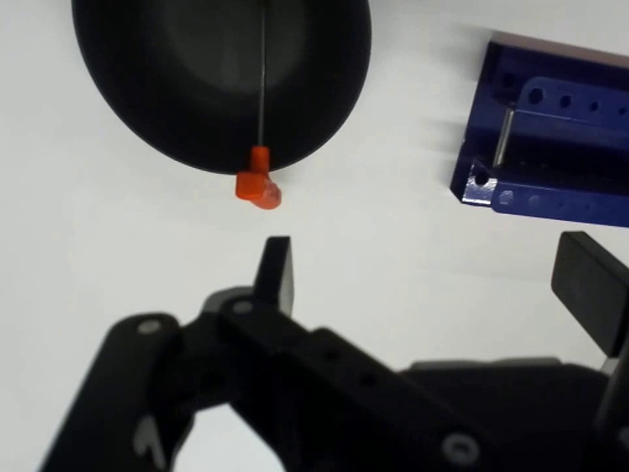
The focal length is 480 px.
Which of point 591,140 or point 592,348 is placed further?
point 592,348

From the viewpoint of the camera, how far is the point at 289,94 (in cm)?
37.5

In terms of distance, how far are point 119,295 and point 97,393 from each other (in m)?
0.394

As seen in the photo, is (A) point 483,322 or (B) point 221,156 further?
(A) point 483,322

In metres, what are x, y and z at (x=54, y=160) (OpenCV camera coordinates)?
(-0.207, -0.060, 0.407)

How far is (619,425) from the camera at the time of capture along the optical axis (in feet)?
0.215

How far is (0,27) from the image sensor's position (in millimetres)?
370

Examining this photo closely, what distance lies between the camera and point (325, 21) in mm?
337

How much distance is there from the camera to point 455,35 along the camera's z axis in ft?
1.226

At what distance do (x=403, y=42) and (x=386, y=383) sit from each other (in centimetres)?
35.0

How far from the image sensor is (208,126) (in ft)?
1.241

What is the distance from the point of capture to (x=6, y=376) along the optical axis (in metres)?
0.486

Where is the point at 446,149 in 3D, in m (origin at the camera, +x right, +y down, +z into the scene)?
(0.115, -0.076, 0.411)

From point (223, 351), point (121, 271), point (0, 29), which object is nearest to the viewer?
point (223, 351)

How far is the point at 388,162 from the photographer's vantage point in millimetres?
414

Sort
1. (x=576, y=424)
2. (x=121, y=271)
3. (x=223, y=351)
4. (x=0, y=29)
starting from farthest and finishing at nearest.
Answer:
(x=121, y=271), (x=0, y=29), (x=223, y=351), (x=576, y=424)

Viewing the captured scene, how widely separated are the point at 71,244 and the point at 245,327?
0.381 metres

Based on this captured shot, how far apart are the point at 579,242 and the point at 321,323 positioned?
1.167 feet

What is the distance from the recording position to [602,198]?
37.2 centimetres

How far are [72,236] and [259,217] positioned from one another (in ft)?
0.521

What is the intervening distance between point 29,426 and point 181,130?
1.188ft

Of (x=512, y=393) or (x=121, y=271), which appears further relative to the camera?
(x=121, y=271)

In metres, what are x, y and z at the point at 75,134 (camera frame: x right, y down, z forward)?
(-0.188, -0.080, 0.400)
